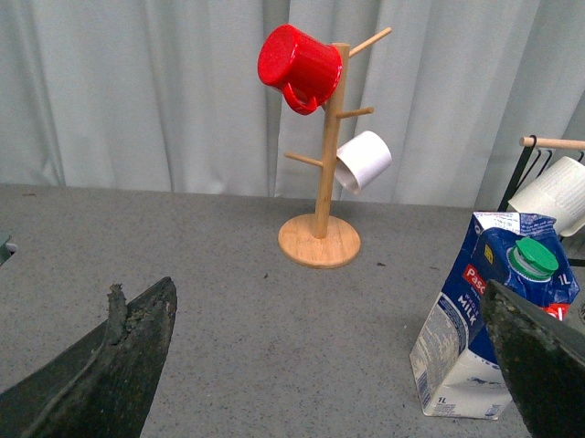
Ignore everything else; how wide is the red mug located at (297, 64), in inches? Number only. 3.6
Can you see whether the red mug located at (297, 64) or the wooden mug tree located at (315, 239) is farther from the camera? wooden mug tree
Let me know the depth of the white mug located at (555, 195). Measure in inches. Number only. 19.7
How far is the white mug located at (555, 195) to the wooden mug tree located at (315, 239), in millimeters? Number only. 340
